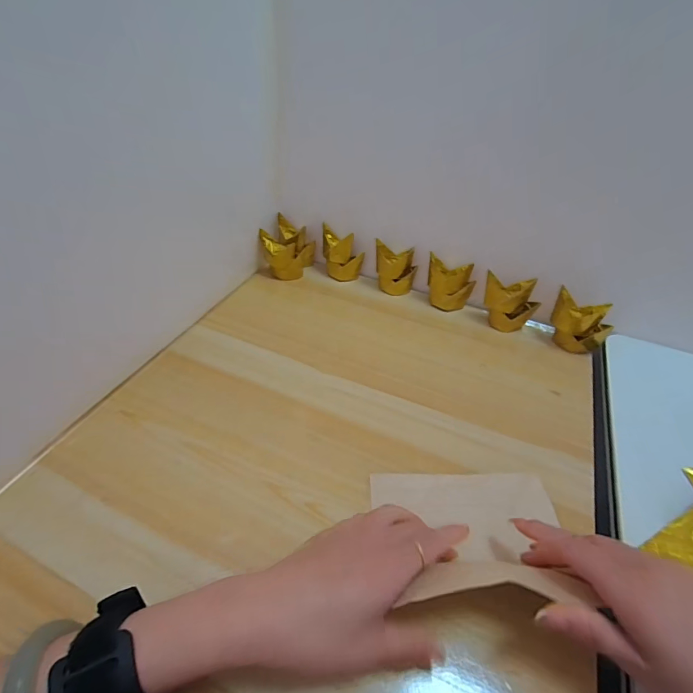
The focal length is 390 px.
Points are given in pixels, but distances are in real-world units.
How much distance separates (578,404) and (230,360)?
38.2 centimetres

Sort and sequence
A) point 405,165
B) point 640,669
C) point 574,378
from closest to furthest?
point 640,669 → point 574,378 → point 405,165

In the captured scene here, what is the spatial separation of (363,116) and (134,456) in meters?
0.65

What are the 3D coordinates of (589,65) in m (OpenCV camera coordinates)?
(0.324, -0.375, 0.525)

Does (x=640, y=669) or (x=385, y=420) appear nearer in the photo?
(x=640, y=669)

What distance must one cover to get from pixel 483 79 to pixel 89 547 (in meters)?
0.77

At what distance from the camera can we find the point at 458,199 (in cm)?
73.1

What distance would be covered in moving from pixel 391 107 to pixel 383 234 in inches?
8.59

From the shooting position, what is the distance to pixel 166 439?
36.4 centimetres

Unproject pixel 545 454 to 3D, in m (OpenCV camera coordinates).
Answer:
(0.186, 0.101, 0.367)

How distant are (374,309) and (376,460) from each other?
0.24m

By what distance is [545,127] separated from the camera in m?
0.60

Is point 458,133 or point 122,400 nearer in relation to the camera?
point 122,400

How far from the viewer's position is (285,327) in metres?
0.50

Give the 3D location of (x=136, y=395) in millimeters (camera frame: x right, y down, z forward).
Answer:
(-214, 50, 400)

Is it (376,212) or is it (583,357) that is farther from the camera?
(376,212)

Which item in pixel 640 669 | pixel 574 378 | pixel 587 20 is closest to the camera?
pixel 640 669

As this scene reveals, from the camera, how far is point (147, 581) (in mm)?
278

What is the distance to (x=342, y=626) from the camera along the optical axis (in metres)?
0.22

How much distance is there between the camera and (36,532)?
299 mm

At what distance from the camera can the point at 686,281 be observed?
54.9 cm

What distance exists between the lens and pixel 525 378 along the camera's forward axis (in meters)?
0.45

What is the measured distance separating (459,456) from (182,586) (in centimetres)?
24.4
